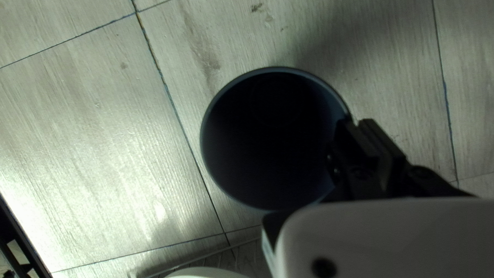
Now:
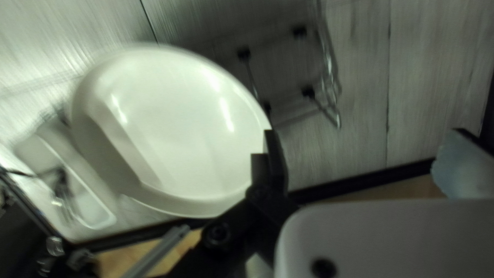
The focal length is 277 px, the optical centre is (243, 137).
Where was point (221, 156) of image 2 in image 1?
out of view
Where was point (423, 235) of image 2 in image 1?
on the gripper
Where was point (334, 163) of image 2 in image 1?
out of view
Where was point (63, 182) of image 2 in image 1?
out of view
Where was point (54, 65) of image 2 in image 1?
[135, 246]
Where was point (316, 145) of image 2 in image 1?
out of view
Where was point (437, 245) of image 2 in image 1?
on the gripper
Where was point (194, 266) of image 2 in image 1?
on the gripper
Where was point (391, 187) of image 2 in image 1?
out of view
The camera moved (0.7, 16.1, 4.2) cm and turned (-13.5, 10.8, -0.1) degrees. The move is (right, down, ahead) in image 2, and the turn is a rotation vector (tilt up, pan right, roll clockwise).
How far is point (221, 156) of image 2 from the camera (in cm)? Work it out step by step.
Match in image 1: out of view, so can't triangulate
Depth by eye ≈ 35.1 cm
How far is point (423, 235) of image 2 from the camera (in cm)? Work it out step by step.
Match in image 1: it moves with the camera, so can't triangulate
Depth by eye ≈ 7.3 cm
